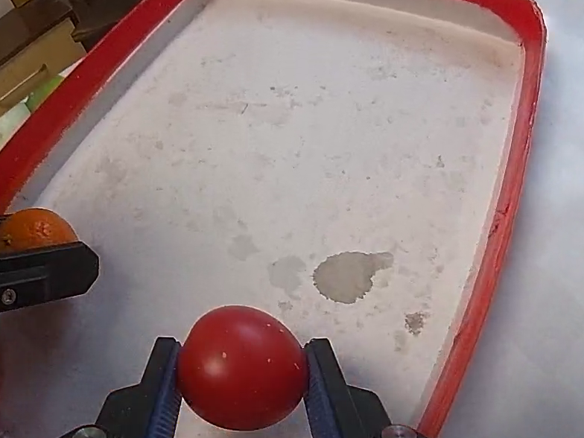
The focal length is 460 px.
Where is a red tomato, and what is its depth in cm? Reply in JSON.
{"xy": [241, 367], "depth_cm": 10.2}
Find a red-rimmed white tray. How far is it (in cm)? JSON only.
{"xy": [299, 135], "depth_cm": 19.2}
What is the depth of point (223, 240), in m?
0.173
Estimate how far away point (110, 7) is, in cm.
110.2
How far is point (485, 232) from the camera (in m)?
0.148
